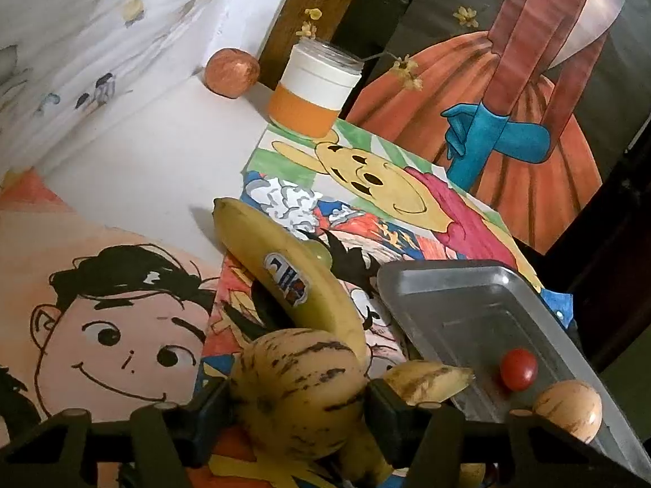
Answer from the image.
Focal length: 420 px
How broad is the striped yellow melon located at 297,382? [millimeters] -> It's about 49 mm across.
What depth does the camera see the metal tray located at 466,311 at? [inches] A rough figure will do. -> 13 in from the camera.
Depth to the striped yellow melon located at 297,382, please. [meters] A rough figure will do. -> It's about 0.14 m away.
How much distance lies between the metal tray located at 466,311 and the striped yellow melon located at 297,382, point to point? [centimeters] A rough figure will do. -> roughly 23 cm
